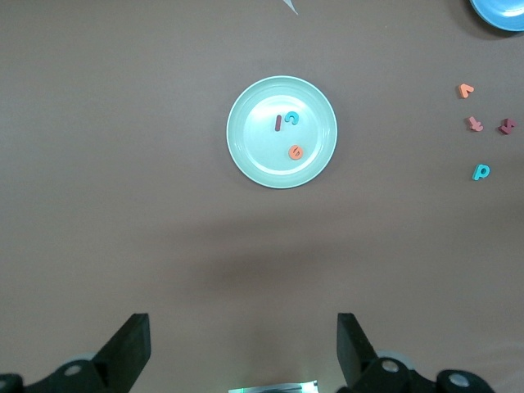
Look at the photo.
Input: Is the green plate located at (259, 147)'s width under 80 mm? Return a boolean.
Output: False
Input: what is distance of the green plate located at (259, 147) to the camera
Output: Around 585 mm
